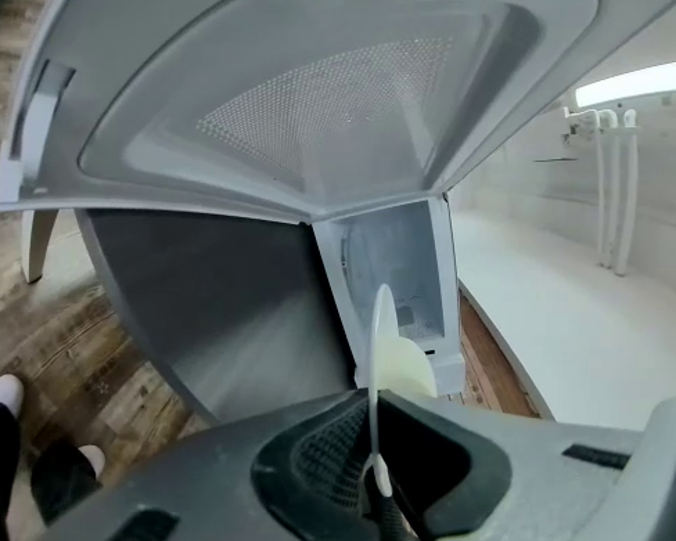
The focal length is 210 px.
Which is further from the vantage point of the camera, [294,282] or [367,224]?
[367,224]

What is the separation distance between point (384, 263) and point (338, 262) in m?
0.278

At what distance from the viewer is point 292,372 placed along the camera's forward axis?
253 mm

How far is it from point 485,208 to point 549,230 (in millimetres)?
1934

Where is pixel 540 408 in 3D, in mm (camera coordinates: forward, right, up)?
(520, 839, -579)

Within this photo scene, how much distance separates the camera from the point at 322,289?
0.412 meters

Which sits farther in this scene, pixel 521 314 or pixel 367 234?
pixel 521 314

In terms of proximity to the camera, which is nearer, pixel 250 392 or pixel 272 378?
pixel 250 392

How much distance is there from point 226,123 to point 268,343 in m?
0.205

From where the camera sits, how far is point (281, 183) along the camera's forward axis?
0.183 meters

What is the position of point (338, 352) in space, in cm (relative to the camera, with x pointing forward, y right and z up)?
(42.4, -0.1, -17.3)

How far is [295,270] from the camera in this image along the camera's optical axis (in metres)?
0.326

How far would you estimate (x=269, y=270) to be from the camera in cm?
26.1

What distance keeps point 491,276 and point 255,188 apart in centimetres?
193.3

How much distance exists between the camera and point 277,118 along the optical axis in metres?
0.098

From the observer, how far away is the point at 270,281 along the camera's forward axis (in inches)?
10.19

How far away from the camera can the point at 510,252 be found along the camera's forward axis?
1.781 meters
